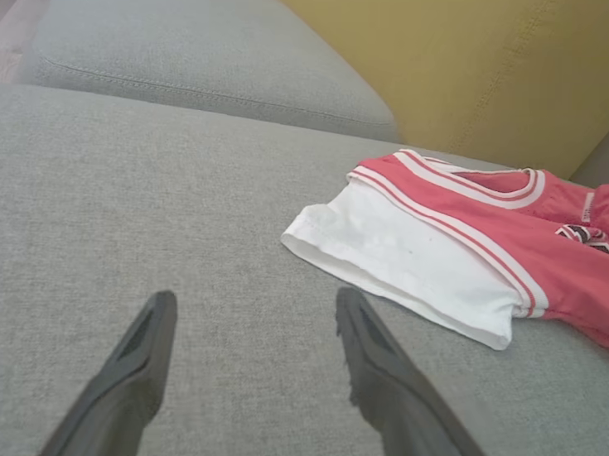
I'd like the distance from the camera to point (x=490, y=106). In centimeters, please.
63.5 cm

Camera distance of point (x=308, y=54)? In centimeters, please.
71.4 cm

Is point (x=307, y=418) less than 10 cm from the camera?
no

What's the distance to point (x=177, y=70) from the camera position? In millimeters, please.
519 mm

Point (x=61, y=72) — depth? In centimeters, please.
45.8 cm

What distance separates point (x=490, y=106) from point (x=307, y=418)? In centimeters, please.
59.9 cm

